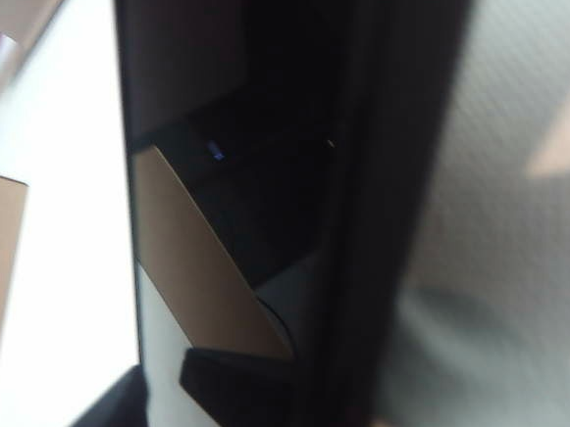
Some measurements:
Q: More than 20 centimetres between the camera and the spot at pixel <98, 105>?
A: yes
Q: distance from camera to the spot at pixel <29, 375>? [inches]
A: approximately 10.3 inches
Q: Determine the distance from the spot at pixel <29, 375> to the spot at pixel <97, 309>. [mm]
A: approximately 86 millimetres
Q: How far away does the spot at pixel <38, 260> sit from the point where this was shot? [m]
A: approximately 0.306 metres
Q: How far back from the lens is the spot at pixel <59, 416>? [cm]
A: approximately 21.9 centimetres
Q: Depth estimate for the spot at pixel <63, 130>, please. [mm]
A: approximately 344 millimetres
